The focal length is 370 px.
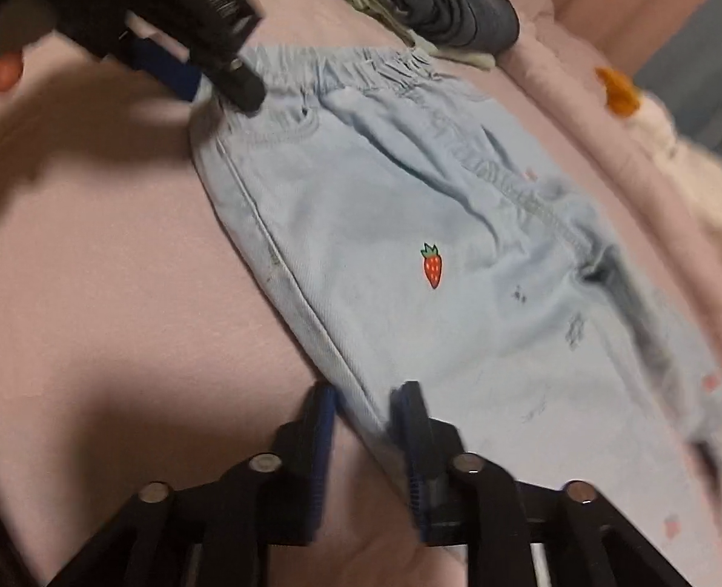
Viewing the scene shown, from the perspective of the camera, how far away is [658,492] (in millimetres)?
159

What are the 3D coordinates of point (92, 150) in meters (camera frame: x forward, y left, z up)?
(0.125, 0.118, 0.063)

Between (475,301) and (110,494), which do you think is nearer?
(110,494)

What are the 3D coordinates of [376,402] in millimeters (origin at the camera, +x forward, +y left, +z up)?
(121, -5, -36)

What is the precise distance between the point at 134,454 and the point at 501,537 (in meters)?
0.094

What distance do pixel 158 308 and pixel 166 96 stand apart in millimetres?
128

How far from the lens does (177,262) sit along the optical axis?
0.120 metres

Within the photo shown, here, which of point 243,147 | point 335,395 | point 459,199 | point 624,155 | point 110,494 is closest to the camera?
point 110,494

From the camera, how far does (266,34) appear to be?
24.4cm

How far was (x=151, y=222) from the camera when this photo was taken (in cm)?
12.3

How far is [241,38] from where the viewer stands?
0.125 metres

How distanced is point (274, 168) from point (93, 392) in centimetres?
12.1

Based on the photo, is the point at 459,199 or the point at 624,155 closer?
the point at 459,199

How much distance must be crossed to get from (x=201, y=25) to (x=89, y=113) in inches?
3.05

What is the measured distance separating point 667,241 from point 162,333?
0.583m

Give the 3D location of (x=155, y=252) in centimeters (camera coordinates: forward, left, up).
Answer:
(11.8, 7.2, 1.4)

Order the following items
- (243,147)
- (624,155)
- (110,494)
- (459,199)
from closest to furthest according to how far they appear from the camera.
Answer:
(110,494)
(243,147)
(459,199)
(624,155)

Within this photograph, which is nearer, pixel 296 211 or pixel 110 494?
pixel 110 494

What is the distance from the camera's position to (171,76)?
159 mm

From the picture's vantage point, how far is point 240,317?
122 millimetres

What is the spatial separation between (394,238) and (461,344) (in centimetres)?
5.7

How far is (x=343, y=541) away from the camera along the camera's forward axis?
96 mm

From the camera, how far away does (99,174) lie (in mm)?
121
